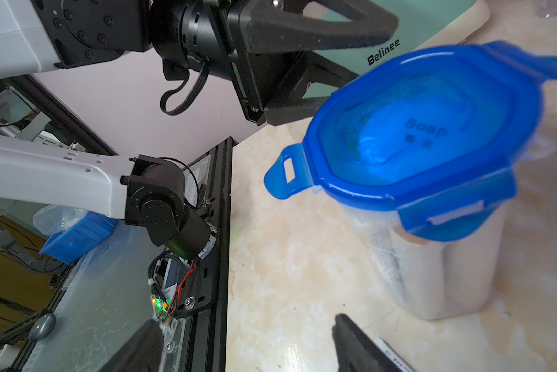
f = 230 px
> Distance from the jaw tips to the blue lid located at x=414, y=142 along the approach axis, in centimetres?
3.3
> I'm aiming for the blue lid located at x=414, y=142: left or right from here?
right
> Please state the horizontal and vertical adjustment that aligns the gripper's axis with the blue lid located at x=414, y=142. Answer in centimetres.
right by 6.8, up by 6.5
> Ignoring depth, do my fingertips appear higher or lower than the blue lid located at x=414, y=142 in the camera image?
lower
